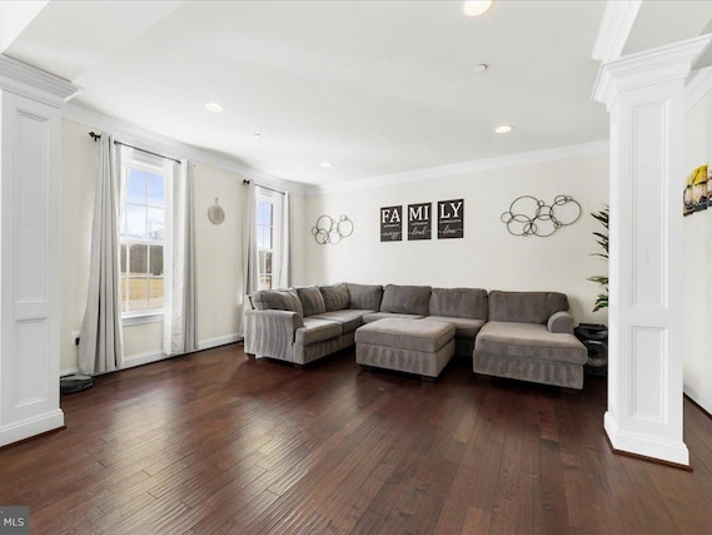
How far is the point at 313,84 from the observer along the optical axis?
8.87ft

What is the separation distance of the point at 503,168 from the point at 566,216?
1.03 metres

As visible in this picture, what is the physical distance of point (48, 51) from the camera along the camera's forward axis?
1.93 m

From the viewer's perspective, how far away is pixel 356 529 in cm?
143

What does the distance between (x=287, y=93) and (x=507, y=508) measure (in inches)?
128

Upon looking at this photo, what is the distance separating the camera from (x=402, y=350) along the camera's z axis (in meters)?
3.43

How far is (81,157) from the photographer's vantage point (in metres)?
3.18

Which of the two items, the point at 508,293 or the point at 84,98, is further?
the point at 508,293

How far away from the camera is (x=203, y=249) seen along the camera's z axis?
4384mm

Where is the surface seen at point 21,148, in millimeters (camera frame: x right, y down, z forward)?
(-2229, -792, 2057)

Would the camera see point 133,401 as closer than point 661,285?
No

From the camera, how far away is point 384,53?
2.32 metres

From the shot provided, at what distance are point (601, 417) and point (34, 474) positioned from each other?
379 centimetres

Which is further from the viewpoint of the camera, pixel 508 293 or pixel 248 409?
pixel 508 293

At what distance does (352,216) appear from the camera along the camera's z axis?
585 centimetres

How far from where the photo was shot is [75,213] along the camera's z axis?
3139 millimetres

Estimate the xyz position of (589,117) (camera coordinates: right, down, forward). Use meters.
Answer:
(2.37, -1.53, 3.40)

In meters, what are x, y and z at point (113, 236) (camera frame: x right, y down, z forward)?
(-2.60, -0.33, 3.34)

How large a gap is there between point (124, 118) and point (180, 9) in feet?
6.68

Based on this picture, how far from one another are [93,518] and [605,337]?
14.5 feet

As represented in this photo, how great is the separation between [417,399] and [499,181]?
331 centimetres

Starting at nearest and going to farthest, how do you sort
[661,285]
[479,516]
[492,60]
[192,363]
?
1. [479,516]
2. [661,285]
3. [492,60]
4. [192,363]

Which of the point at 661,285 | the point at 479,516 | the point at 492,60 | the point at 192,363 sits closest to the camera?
the point at 479,516
